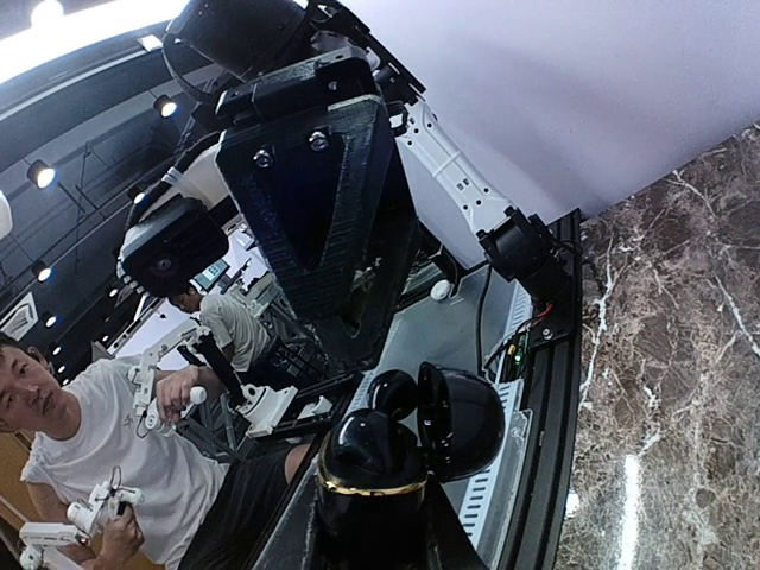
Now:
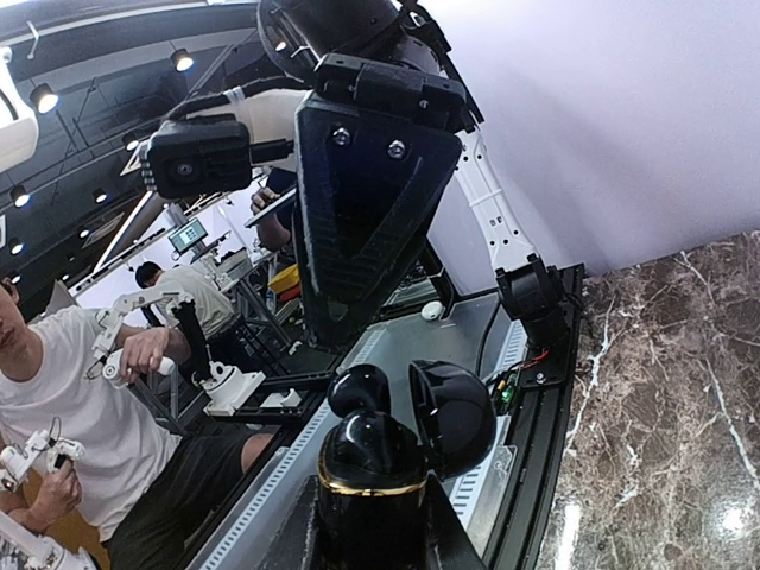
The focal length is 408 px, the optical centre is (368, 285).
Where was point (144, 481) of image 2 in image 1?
[199, 513]
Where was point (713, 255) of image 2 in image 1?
[706, 167]
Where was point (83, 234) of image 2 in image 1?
[113, 293]
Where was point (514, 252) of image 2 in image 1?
[491, 210]
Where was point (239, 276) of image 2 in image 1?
[268, 300]
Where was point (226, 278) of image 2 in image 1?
[256, 304]
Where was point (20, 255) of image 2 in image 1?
[56, 327]
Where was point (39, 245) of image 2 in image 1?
[72, 313]
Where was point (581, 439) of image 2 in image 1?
[595, 390]
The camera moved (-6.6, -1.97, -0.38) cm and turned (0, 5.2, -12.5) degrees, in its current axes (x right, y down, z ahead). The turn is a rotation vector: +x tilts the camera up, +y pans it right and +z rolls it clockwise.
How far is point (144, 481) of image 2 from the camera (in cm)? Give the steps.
In image 1: (199, 513)
Lens distortion: too large to triangulate
Estimated depth ≈ 81.5 cm
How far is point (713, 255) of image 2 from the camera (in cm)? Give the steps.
In image 1: (706, 167)
Lens distortion: too large to triangulate
Estimated depth ≈ 48.5 cm
